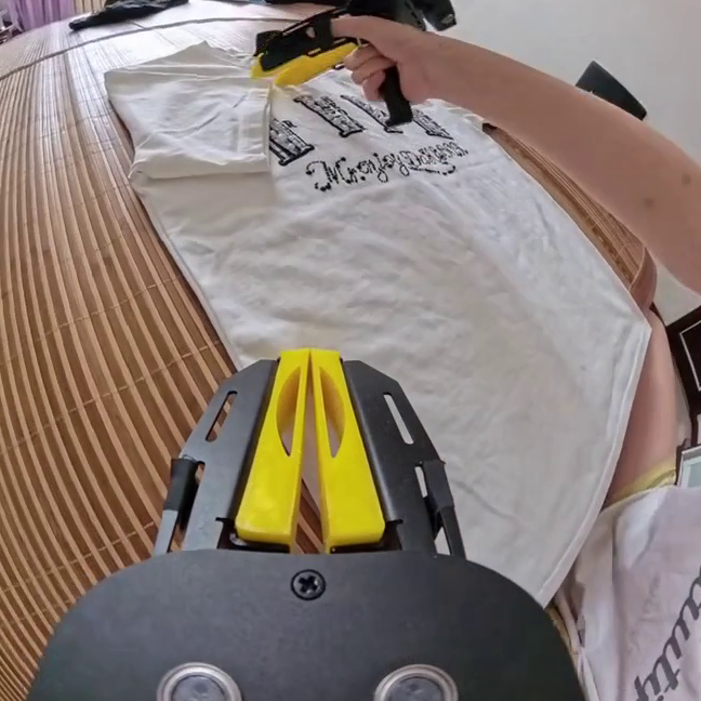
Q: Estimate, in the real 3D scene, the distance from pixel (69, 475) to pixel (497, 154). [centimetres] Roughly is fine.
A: 104 cm
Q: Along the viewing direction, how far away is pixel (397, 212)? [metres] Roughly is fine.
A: 0.42 m
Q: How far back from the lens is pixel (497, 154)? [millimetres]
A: 685 mm
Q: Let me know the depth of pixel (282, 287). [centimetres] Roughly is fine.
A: 31 cm
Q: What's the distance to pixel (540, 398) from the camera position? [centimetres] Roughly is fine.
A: 39 cm
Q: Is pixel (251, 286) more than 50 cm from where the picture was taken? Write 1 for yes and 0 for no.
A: 0
